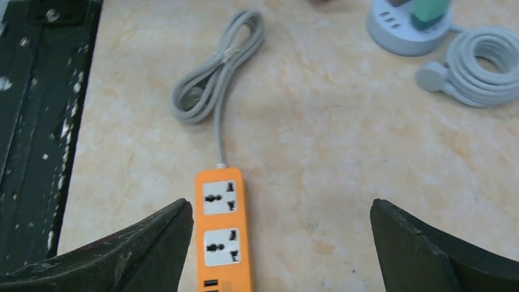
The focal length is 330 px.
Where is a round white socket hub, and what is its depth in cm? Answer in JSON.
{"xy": [406, 41], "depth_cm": 42.6}
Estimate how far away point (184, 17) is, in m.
0.463
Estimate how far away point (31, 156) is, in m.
0.375
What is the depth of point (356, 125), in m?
0.408
